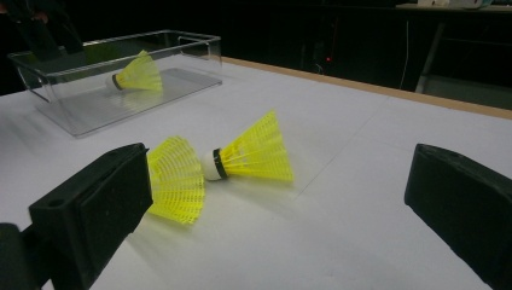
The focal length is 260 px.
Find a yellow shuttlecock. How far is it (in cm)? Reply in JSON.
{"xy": [252, 157], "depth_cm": 22.5}
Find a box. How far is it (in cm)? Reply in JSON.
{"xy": [75, 99], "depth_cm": 29.0}
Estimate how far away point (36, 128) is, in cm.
32.7
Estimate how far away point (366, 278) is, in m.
0.160
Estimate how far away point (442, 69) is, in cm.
118.6
